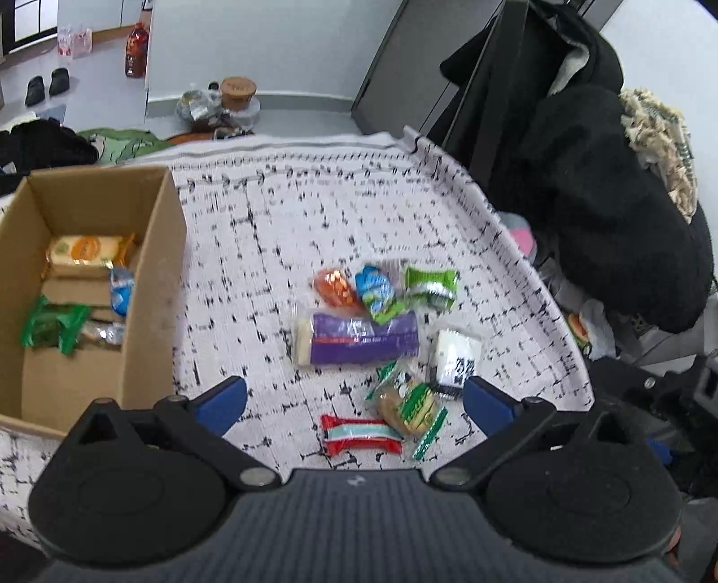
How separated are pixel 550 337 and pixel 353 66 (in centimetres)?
136.2

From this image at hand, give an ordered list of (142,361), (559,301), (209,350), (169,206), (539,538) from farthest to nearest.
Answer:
1. (559,301)
2. (209,350)
3. (169,206)
4. (142,361)
5. (539,538)

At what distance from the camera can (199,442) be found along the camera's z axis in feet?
0.227

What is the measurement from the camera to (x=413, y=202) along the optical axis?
421 mm

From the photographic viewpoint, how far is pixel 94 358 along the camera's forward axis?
0.211m

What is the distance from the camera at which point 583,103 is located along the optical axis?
327mm

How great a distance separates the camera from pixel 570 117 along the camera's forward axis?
334 millimetres

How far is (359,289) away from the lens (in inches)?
11.18

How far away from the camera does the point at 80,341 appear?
0.690 feet

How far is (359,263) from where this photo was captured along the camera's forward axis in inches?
13.79

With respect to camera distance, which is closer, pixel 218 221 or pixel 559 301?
pixel 218 221

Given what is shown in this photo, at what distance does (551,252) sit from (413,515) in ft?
1.737

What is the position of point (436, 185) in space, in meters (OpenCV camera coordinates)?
(0.114, -0.161, 0.446)

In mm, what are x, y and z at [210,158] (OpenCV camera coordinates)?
(-176, -171, 353)

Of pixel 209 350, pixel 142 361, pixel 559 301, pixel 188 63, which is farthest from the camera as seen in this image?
pixel 188 63

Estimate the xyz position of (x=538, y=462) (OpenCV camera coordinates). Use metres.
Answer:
(0.039, 0.035, 0.058)

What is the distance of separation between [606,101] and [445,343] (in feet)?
1.434

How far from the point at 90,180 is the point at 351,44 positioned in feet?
4.300

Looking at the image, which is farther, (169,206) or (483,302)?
(483,302)

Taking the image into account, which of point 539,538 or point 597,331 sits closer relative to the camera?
point 539,538

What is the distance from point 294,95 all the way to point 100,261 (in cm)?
128.7

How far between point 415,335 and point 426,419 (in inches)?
3.04

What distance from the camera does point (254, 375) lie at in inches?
10.34
